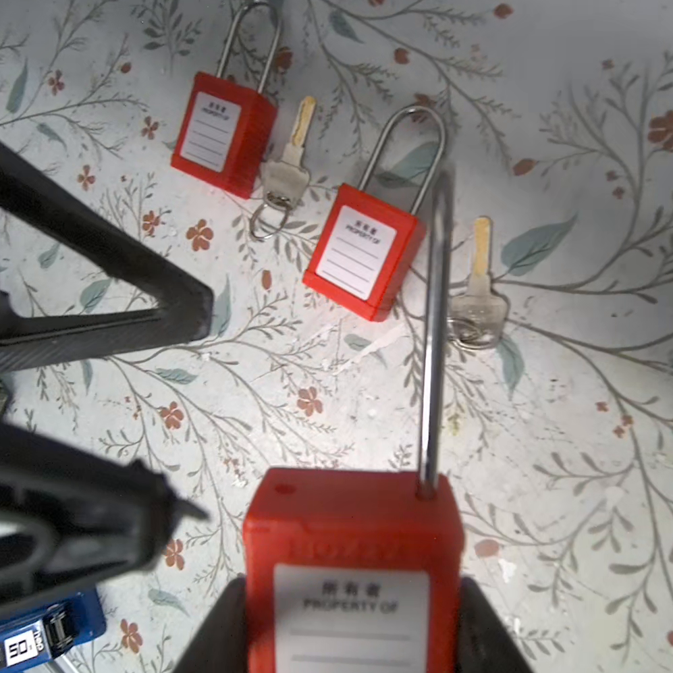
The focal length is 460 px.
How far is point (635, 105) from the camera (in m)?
0.173
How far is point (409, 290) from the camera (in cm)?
20.8
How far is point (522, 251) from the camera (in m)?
0.189
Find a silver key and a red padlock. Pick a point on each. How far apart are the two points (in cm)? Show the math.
Silver key: at (285, 179), depth ≈ 22.6 cm
Red padlock: at (231, 114), depth ≈ 21.5 cm
Difference in the image plane ≈ 3.5 cm
Depth difference = 22.6 - 21.5 = 1.1 cm
Distance = √(difference in the image plane² + depth difference²) = √(3.5² + 1.1²) = 3.7 cm
